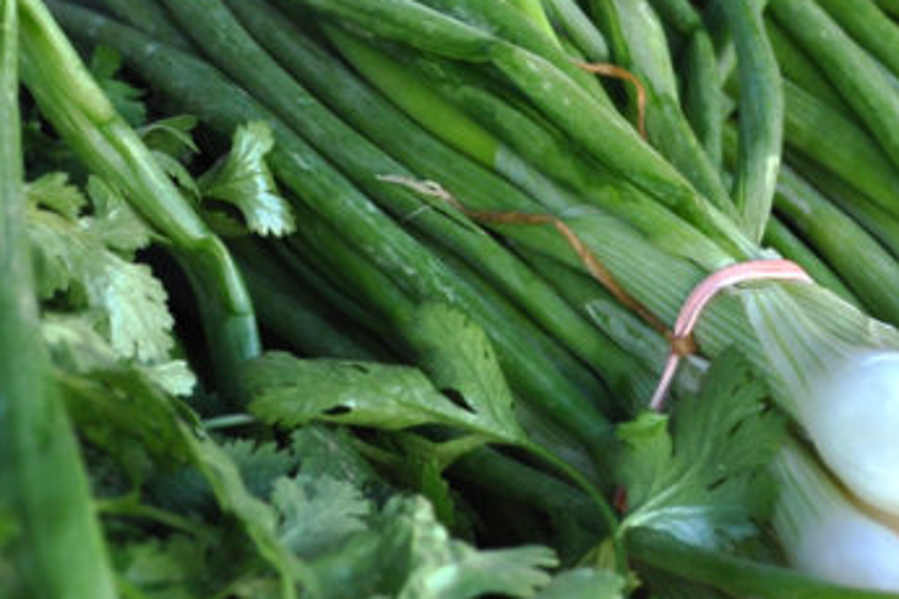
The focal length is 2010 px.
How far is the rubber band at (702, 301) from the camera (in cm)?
44.6
